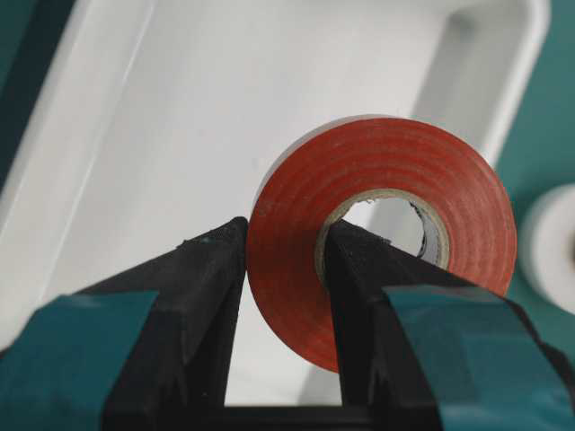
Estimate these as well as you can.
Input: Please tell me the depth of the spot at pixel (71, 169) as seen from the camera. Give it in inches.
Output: 12.4 in
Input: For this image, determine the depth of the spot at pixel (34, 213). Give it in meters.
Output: 0.303 m
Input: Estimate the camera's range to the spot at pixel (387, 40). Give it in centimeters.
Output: 33.0 cm
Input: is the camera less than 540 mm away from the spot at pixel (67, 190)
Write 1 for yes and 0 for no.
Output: 1
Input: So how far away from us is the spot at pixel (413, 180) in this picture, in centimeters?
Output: 14.7 cm
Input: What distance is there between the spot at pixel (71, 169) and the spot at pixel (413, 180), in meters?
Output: 0.225 m
